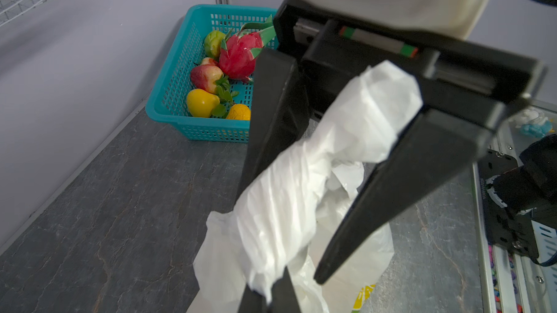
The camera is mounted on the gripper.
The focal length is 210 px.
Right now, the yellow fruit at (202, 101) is 384 millimeters from the gripper tips.
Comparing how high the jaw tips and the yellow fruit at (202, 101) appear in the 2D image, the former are lower.
